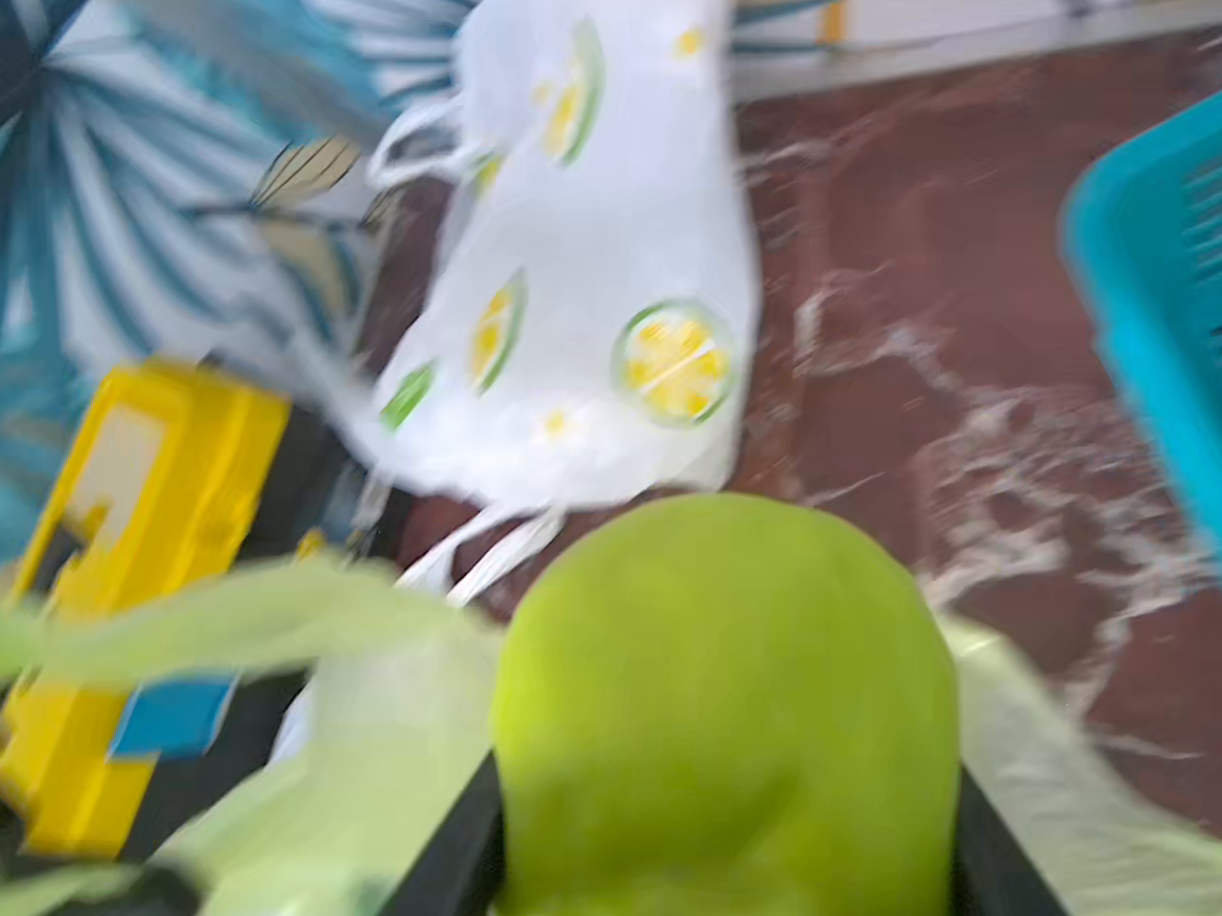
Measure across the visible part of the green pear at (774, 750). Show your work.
Real size ≈ 5.3 cm
Edge pixels: (495, 750), (958, 750)
Size in pixels = 958 - 495 = 463 px
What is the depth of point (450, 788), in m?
0.24
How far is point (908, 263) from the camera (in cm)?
42.0
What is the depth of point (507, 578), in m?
0.50
